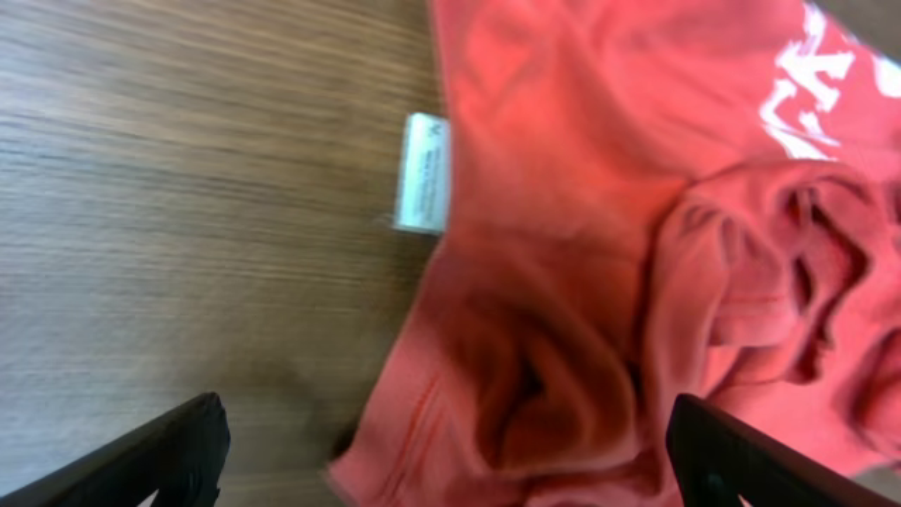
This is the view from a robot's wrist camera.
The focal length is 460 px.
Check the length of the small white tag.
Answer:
approximately 0.035 meters
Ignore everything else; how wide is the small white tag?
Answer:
approximately 0.015 meters
